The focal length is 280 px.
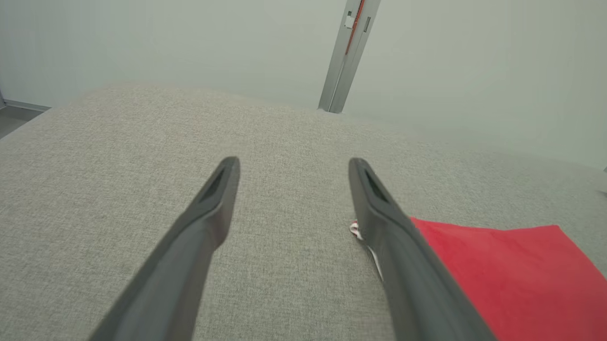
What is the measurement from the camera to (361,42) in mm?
679

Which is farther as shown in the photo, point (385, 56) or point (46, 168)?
point (385, 56)

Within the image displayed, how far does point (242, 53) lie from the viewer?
27.09 inches

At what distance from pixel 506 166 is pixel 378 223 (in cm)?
47.0

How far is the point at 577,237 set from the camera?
0.330 meters

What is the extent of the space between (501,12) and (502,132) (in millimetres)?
355

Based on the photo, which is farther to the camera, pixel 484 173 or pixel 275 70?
pixel 275 70

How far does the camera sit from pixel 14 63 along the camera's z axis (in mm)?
675

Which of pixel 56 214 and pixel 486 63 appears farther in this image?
pixel 486 63

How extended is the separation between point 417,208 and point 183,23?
0.680 m

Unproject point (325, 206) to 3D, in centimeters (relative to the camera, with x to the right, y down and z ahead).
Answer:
(2.1, 3.5, 27.2)

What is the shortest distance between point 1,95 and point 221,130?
934mm

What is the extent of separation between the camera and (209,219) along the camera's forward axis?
7.9 centimetres

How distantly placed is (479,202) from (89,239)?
1.298 ft

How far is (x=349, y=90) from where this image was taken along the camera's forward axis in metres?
0.758

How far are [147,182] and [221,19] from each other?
21.77 inches

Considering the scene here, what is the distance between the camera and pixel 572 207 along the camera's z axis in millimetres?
385

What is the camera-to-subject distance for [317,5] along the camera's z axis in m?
0.627

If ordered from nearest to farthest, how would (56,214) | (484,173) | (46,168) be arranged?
(56,214)
(46,168)
(484,173)

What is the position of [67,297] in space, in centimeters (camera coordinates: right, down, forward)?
(-15.0, 8.2, 16.4)

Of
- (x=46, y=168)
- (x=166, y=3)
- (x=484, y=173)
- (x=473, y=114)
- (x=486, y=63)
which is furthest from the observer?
(x=473, y=114)

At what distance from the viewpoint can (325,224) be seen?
255 millimetres

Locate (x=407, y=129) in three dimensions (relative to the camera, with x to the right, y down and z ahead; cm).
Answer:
(18.1, -7.4, 48.5)
